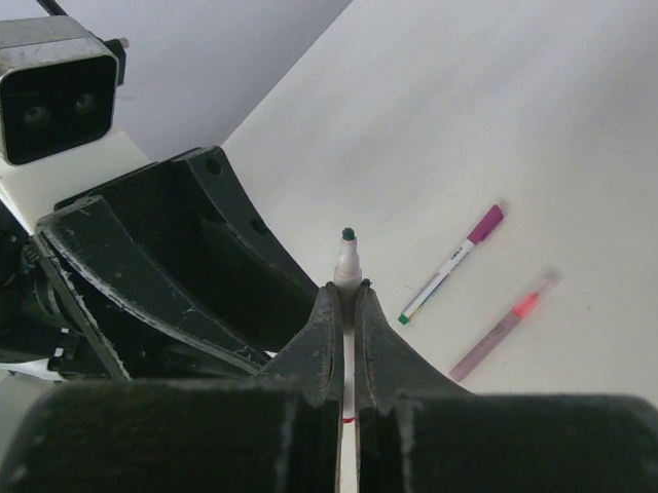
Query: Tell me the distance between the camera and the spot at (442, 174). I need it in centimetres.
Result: 45.5
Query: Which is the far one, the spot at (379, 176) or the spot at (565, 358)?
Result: spot at (379, 176)
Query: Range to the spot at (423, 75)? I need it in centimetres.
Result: 52.0
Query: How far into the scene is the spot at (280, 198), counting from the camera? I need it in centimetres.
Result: 56.0
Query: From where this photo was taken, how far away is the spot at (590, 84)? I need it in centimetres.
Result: 41.0
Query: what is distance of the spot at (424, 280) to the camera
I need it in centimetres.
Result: 42.1
